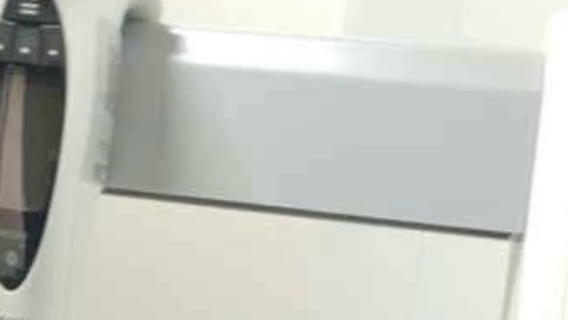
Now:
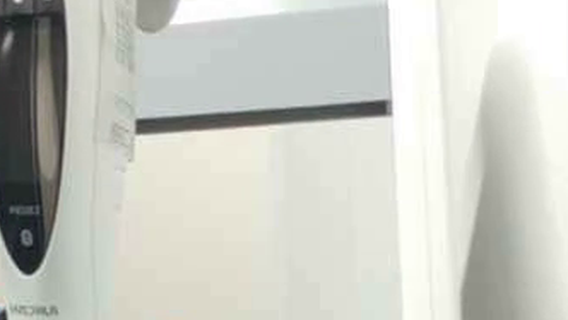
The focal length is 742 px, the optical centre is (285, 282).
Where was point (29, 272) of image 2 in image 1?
moved
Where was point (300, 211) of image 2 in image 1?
[353, 253]
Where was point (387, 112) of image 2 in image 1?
[512, 239]
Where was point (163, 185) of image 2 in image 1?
hidden
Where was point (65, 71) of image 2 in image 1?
moved
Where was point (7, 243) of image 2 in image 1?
moved
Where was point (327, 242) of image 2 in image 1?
[380, 306]
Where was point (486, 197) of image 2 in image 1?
out of view
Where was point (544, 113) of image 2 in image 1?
out of view
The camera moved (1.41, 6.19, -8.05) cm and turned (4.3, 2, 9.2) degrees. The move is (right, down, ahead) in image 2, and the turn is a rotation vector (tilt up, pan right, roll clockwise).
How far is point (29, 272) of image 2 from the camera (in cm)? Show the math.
Same point in image 1: it moved, so can't triangulate
Depth by eye ≈ 12.2 cm
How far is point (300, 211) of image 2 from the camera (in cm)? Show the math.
Same point in image 1: (353, 253)
Lens distortion: small
Corrected for the turn = (353, 253) rotated by (-4.3, -2, -9.2) degrees = (326, 300)
Shift in y = 300 - 211 = 89 px
Pixels from centre = 300 - 282 = 18 px
Depth = (focal length × move down - pixels from centre × move ahead) / shift = (742 × 6.19 - 18 × (-8.05)) / 89 = (4592.98 - (-144.9)) / 89 = 4737.88 / 89 = 53.2 cm
